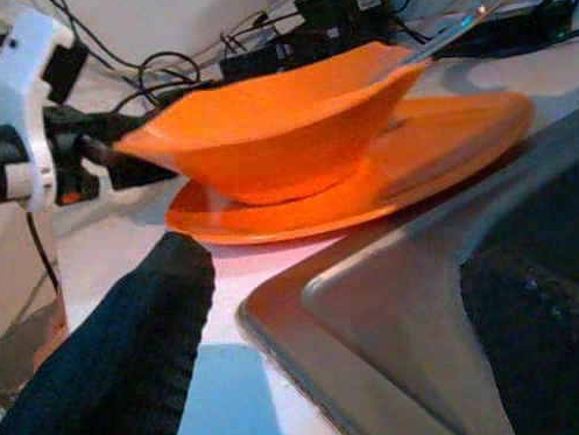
Depth to the surface at 522,324, please. Use inches.
approximately 3.0 inches
Which is more close to camera, the surface at 239,162 or the surface at 543,399?
the surface at 543,399
Work out how far the surface at 495,197 is from the camera's viewpoint. Use inches.
approximately 9.0 inches
What's the depth of the surface at 221,200 in this frame (inches)?
approximately 12.3 inches
Camera-to-surface at 43,69 range (inches)?
approximately 11.8 inches
how far away is the surface at 111,355 from the camera in this shot
Use inches.
approximately 2.5 inches
The surface at 111,355 is how far from the surface at 522,324 (inches)?
approximately 2.6 inches
